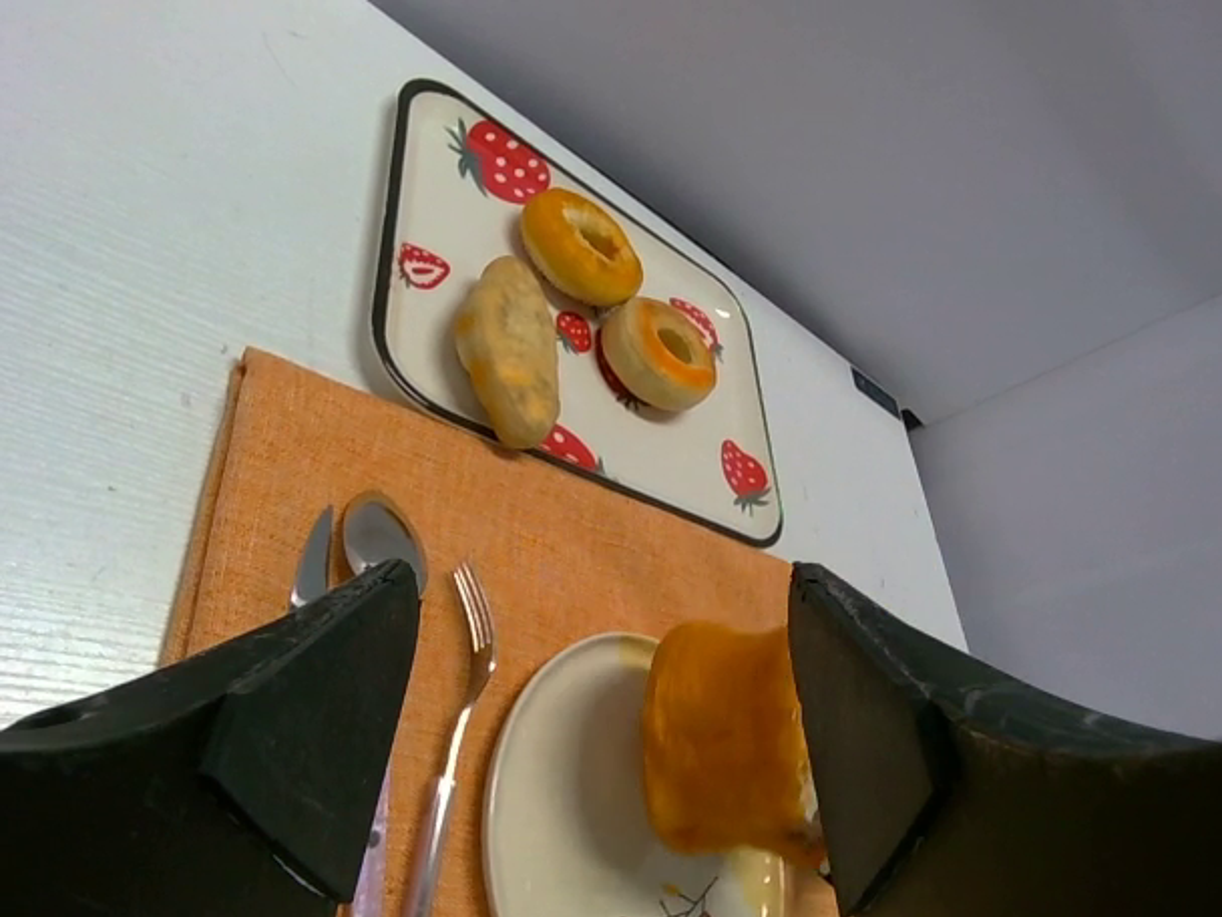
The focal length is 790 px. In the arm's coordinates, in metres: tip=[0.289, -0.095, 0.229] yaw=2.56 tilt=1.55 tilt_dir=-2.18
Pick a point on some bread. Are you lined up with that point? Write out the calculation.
Bread: pixel (507, 342)
Spot straight below the gripper: (173, 798)
Offset right in the picture ≈ 0.073 m
Offset up in the picture ≈ 0.246 m
Picture right, in the arm's axes = (cos(yaw), sin(yaw)) = (cos(2.56), sin(2.56)) = (-0.836, 0.549)
Picture up, in the arm's axes = (-sin(yaw), cos(yaw)) = (-0.549, -0.836)
Move = offset right × picture right + offset up × picture up = 0.073 × (-0.836, 0.549) + 0.246 × (-0.549, -0.836) = (-0.196, -0.166) m
New position = tip + move = (0.289, -0.095) + (-0.196, -0.166) = (0.093, -0.261) m
Length of the move = √((-0.196)² + (-0.166)²) = 0.257 m
Lined up (within 0.02 m)? 0.257 ≥ 0.02, so no
